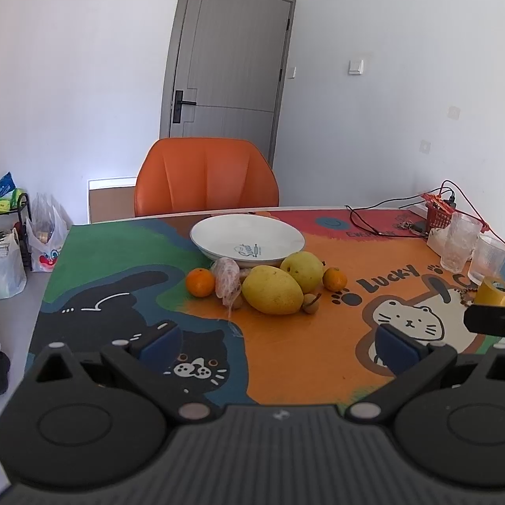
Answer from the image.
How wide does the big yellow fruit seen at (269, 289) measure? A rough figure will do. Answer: About 0.08 m
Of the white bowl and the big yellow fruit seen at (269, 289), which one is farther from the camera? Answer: The white bowl
